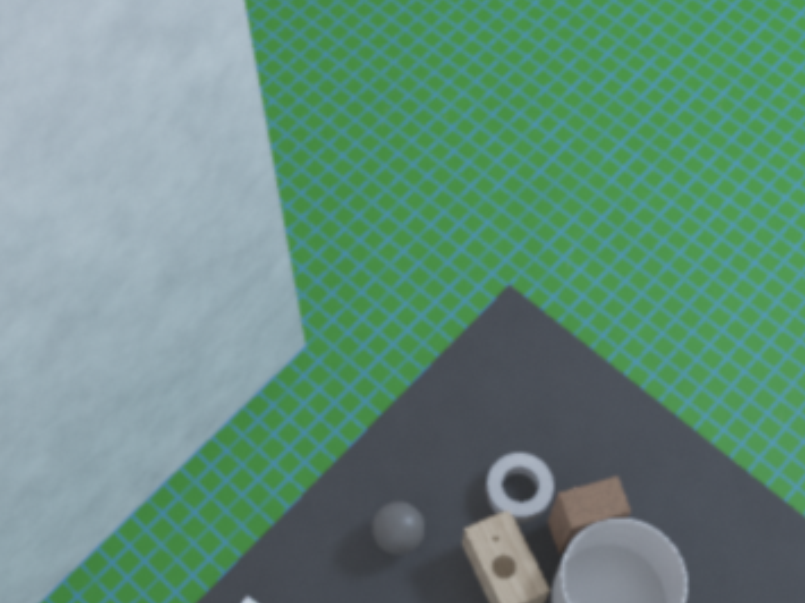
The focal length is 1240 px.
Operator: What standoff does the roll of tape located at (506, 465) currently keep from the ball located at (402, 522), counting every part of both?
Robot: About 6cm
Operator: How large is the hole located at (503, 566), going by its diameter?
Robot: About 2cm
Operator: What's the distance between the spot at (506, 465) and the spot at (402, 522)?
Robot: About 11cm
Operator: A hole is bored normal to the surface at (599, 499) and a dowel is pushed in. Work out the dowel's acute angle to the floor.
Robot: About 90 degrees
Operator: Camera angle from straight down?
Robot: About 26 degrees
